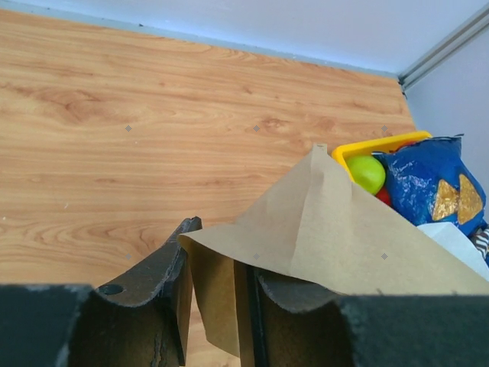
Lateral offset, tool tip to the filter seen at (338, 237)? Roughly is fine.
4 cm right
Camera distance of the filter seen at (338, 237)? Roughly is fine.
~11 cm
